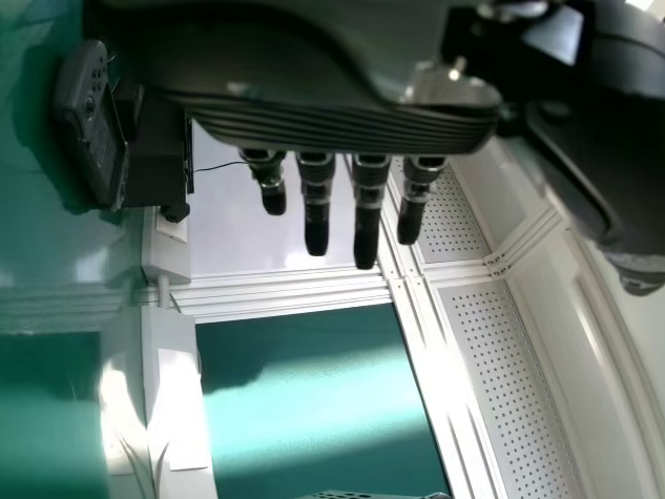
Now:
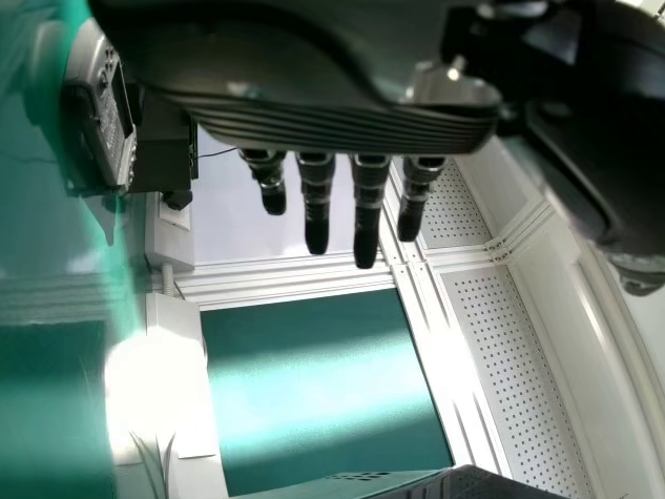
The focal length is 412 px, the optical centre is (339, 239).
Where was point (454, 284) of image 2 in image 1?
[451, 299]
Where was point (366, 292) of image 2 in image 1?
[361, 306]
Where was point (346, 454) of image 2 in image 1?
[338, 468]
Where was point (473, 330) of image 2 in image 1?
[470, 345]
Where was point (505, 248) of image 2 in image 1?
[504, 263]
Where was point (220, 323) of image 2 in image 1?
[215, 335]
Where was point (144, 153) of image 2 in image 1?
[137, 169]
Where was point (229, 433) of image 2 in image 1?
[222, 445]
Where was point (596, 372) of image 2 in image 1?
[593, 389]
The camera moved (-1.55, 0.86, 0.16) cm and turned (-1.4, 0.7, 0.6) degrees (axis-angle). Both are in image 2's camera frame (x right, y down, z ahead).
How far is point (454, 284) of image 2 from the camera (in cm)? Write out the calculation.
Match in image 1: (451, 299)
Lens distortion: small
With the camera's turn undone = (451, 299) rotated by (1.4, -0.7, -0.6) degrees = (446, 287)
Parallax in x = 446 - 454 = -8 px, too small to triangulate
Estimated depth ≈ 82.2 cm
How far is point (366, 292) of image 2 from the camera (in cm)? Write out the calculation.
Match in image 1: (361, 306)
Lens distortion: small
With the camera's turn undone = (361, 306) rotated by (1.4, -0.7, -0.6) degrees = (357, 295)
Parallax in x = 357 - 366 = -9 px, too small to triangulate
Estimated depth ≈ 75.5 cm
